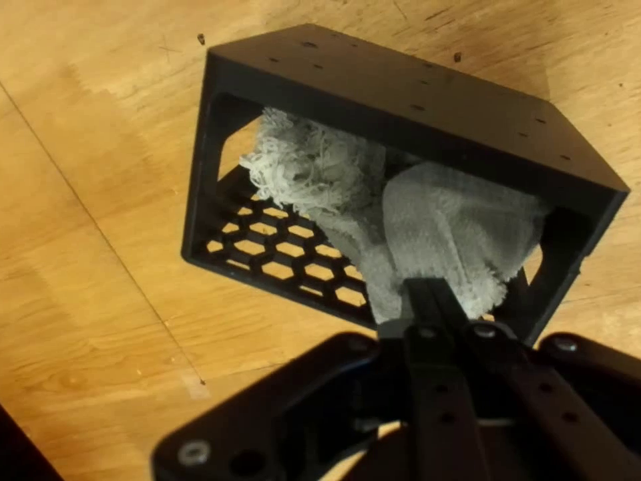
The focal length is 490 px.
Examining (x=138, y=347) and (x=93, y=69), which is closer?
(x=93, y=69)

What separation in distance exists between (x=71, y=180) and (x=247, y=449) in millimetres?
318

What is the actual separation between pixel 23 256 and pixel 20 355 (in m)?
0.111

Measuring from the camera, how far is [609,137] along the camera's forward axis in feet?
0.843

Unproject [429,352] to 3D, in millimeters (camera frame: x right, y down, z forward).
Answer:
(26, 27, 116)

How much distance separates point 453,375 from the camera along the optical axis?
10.0 centimetres

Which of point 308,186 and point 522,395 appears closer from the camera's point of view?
point 522,395

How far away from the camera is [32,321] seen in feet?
1.389

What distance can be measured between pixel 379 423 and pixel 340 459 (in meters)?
0.015

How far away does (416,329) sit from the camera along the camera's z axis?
0.416 ft

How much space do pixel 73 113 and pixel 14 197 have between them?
3.65 inches

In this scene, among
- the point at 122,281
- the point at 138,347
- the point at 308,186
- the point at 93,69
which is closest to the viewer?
the point at 308,186

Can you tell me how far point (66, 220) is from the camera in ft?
1.203

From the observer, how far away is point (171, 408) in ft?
1.424

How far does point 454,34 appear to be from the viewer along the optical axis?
0.252m

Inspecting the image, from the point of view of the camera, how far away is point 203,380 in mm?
410

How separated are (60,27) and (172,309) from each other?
0.203 m

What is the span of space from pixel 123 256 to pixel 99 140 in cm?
8.8

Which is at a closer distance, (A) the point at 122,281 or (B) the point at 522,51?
(B) the point at 522,51

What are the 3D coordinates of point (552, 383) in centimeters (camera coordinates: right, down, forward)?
(4.7, 2.9, 9.7)

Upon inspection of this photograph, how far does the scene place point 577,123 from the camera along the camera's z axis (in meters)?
0.257

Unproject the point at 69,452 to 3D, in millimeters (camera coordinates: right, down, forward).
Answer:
(-251, 213, 499)

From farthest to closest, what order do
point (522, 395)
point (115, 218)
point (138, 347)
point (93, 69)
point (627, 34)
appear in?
point (138, 347) > point (115, 218) > point (93, 69) > point (627, 34) > point (522, 395)
